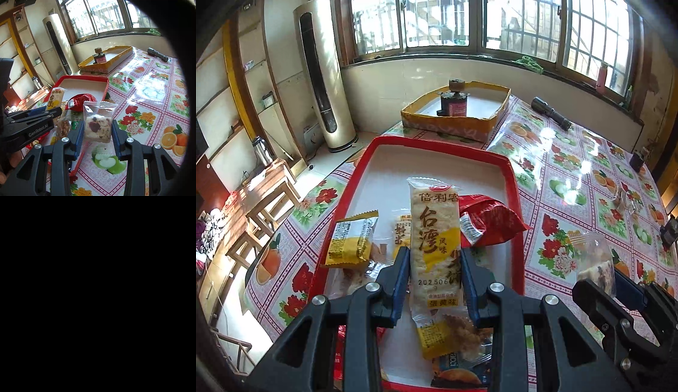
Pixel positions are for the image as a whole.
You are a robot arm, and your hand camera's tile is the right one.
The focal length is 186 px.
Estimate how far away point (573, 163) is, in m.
0.34
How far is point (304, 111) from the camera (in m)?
1.42
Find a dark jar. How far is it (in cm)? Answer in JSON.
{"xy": [453, 103], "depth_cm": 33.7}
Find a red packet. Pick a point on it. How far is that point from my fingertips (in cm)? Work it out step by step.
Where the fingertips would meet: at (435, 252), depth ≈ 13.1 cm
Red packet: at (492, 223), depth ≈ 16.5 cm
Ahead = object depth - fingertip depth = 16.5 - 13.1 = 3.4 cm
Right of the fingertips ≈ 5.4 cm
Down from the fingertips ≈ -1.7 cm
Total distance = √(ahead² + right² + down²) = √(3.4² + 5.4² + (-1.7)²) = 6.6 cm
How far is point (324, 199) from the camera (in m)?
0.24
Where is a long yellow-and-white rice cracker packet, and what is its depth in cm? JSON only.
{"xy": [436, 241], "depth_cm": 11.7}
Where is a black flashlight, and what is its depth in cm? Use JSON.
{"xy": [552, 113], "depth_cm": 46.5}
